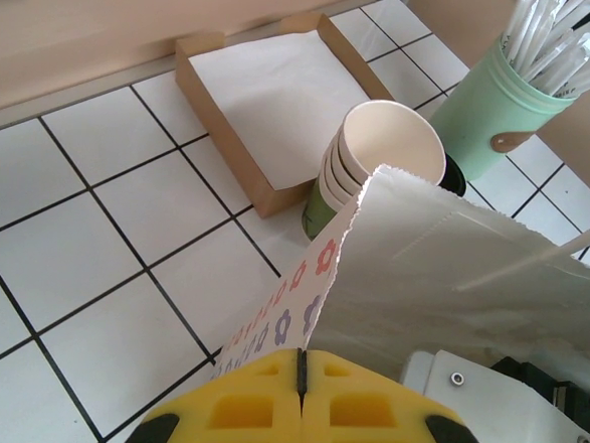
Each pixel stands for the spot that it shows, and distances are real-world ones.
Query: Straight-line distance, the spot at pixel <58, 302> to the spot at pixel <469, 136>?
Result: 0.465 m
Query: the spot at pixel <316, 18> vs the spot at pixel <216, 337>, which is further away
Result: the spot at pixel <316, 18>
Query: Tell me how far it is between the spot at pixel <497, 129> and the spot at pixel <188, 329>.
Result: 0.393 m
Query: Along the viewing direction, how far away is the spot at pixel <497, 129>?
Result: 0.448 m
